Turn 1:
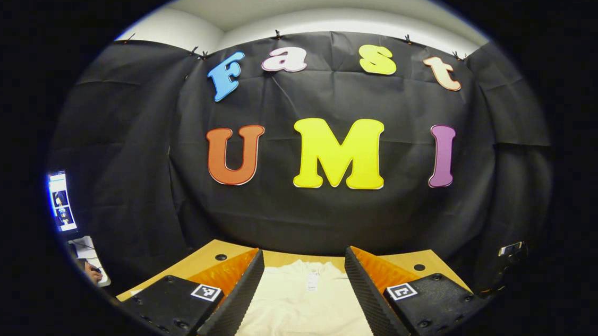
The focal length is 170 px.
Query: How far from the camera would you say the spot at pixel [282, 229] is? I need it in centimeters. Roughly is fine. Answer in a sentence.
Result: Measured from the camera, the spot at pixel [282, 229] is 66 cm away.
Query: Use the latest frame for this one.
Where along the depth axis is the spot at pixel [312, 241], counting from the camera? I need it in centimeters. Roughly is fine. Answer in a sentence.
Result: The spot at pixel [312, 241] appears at a camera distance of 63 cm.
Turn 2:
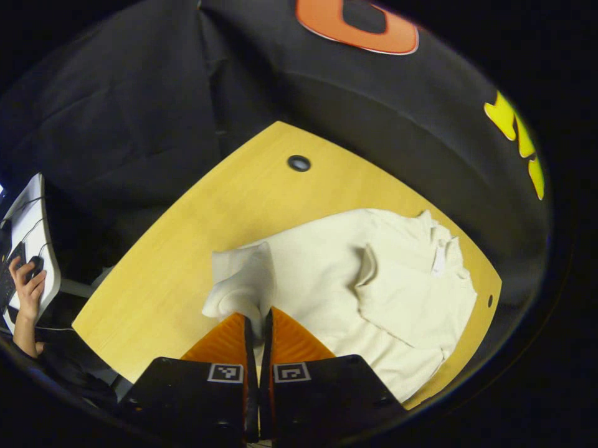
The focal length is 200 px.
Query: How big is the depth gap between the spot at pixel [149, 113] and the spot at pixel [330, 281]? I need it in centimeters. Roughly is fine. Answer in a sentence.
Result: Relative to the spot at pixel [330, 281], the spot at pixel [149, 113] is further back by 5 cm.
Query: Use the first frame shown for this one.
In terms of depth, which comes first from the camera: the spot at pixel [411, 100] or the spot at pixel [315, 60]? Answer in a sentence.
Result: Comparing how far the spot at pixel [411, 100] and the spot at pixel [315, 60] are from the camera, the nearer is the spot at pixel [411, 100].
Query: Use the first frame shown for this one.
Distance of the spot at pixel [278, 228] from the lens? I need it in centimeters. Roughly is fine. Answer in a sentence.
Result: The spot at pixel [278, 228] lies at roughly 66 cm from the camera.
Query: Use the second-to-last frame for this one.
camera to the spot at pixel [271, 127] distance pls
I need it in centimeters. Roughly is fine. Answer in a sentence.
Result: The distance between the lens and the spot at pixel [271, 127] is 68 cm.
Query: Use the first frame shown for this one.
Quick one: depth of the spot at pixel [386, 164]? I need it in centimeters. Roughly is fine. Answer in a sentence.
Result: The estimated depth of the spot at pixel [386, 164] from the camera is 57 cm.
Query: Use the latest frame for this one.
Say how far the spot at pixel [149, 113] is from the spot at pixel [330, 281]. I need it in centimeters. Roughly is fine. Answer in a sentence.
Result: The Euclidean distance from the spot at pixel [149, 113] to the spot at pixel [330, 281] measures 64 cm.
